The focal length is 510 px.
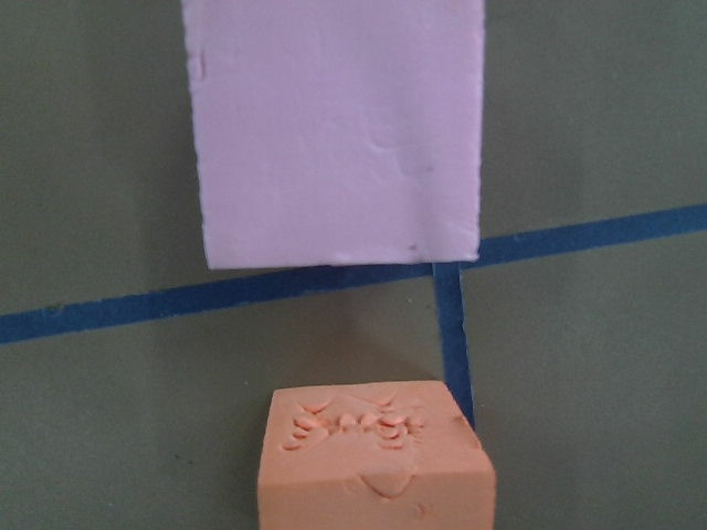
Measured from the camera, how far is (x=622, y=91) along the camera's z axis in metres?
0.174

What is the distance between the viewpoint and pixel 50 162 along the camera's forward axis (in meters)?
0.162

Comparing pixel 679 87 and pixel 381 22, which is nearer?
pixel 381 22

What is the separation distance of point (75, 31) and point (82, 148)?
0.035 m

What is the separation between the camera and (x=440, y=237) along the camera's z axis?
4.66 inches

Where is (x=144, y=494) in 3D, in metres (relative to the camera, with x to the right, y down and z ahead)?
(-0.077, 0.083, 0.187)

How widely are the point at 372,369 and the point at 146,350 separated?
0.079 metres

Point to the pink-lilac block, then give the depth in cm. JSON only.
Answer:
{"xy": [337, 133], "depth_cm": 11.2}

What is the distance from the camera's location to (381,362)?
186mm

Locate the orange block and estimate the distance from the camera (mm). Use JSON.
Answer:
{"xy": [373, 464], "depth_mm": 127}

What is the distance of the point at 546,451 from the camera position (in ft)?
0.653

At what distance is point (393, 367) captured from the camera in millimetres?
187

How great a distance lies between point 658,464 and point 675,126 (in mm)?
131

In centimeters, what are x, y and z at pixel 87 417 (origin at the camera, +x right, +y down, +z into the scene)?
(-9.3, 5.3, 18.0)

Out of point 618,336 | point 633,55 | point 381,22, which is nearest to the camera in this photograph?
point 381,22

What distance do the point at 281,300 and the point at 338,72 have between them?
8.9 centimetres

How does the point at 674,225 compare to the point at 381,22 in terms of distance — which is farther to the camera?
the point at 674,225

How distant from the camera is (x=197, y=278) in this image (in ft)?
0.569

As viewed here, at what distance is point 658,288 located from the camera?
19.0cm
